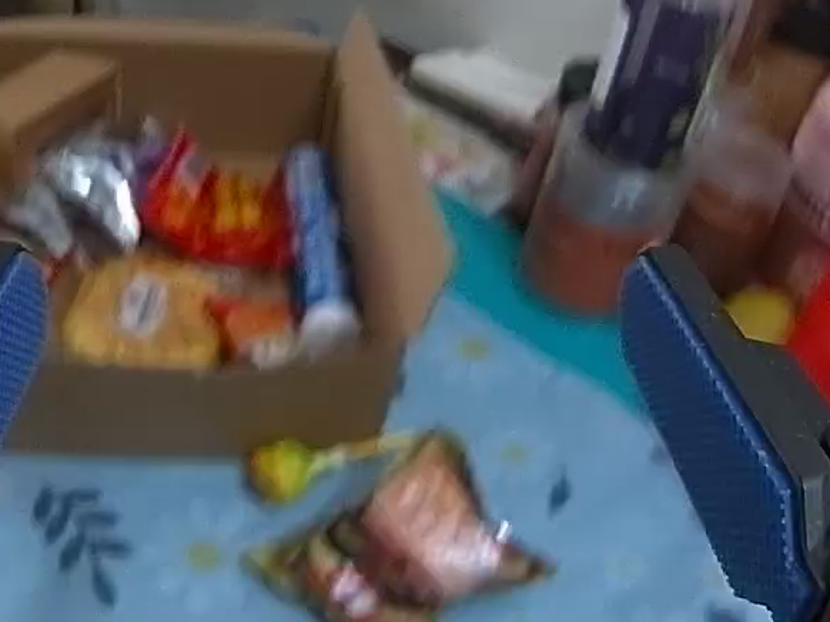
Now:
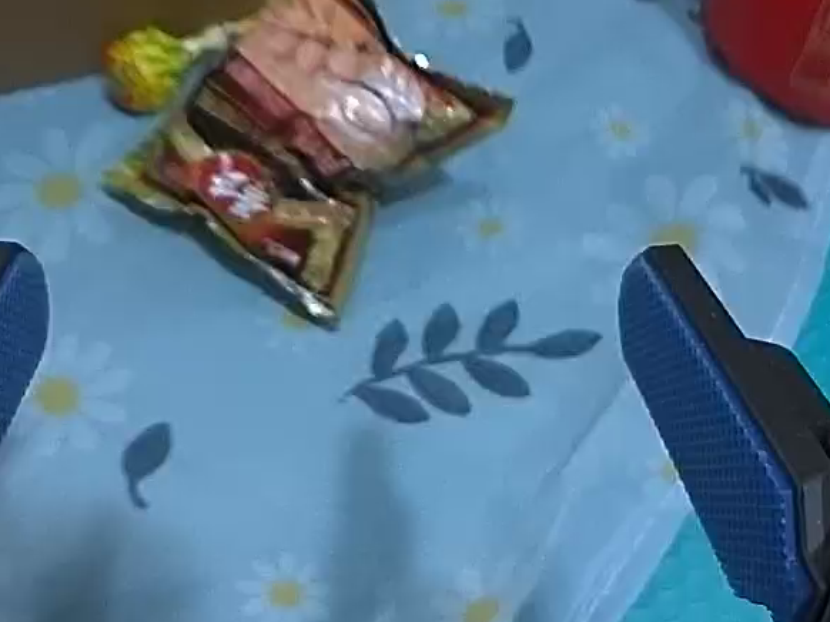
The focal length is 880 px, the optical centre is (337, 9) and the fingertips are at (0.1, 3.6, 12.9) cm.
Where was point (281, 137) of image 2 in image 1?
[395, 571]
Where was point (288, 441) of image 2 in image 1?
out of view
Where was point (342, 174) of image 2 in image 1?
[431, 599]
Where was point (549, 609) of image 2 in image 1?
out of view
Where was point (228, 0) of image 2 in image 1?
[353, 433]
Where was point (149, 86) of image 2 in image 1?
[285, 492]
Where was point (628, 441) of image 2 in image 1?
out of view
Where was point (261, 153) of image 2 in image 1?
[376, 575]
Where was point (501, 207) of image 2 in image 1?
[529, 619]
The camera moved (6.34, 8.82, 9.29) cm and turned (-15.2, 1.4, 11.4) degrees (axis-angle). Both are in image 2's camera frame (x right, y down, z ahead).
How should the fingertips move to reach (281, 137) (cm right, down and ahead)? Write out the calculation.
Same point in image 1: (395, 571)
Lens distortion: too large to triangulate
Depth by eye ≈ 24.0 cm
Right of the camera = (x − centre x) × depth / focal length = (281 − 337) × 24.0 / 880 = -1.5 cm
Down from the camera = (y − centre y) × depth / focal length = (137 − 9) × 24.0 / 880 = 3.5 cm
Offset = (right, down, depth) − fingertips = (-1.5, 3.5, 24.0) − (0.1, 3.6, 12.9) = (-1.6, -0.1, 11.1) cm
Is that point where the fingertips would close? no
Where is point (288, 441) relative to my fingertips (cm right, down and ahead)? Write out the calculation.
Same point in image 1: out of view, so can't triangulate
Depth by eye ≈ 20.7 cm
Right of the camera ≈ -1.3 cm
Down from the camera ≈ 11.1 cm
Offset = (right, down, depth) − fingertips = (-1.3, 11.1, 20.7) − (0.1, 3.6, 12.9) = (-1.4, 7.5, 7.8) cm
Is that point where the fingertips would close? no
